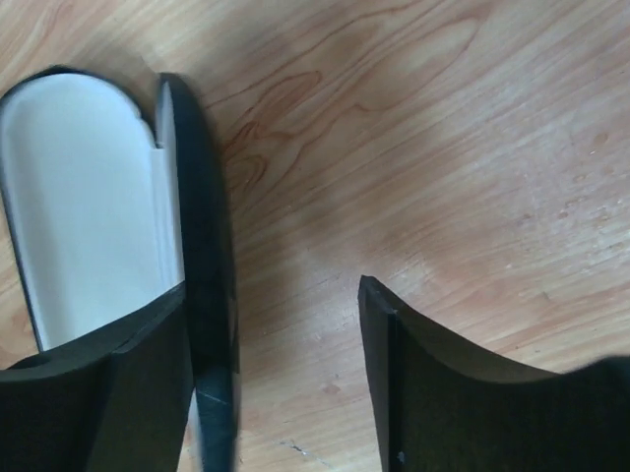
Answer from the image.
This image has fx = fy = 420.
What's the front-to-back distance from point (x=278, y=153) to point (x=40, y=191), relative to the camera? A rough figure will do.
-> 3 cm
